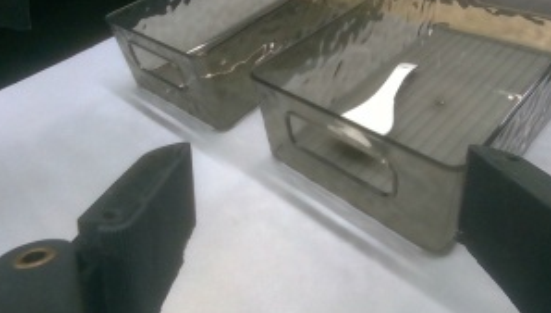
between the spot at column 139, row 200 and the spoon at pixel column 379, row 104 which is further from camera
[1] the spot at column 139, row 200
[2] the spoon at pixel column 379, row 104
[2] the spoon at pixel column 379, row 104

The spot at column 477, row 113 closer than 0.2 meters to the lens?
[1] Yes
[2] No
[2] No

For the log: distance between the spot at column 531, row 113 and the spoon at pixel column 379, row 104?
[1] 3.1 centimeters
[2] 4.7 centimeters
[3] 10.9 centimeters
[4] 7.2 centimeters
[3] 10.9 centimeters

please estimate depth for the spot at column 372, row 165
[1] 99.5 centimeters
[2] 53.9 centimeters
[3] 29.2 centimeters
[3] 29.2 centimeters

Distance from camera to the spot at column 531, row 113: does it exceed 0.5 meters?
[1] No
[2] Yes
[1] No

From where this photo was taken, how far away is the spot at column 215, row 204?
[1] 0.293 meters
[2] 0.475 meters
[1] 0.293 meters

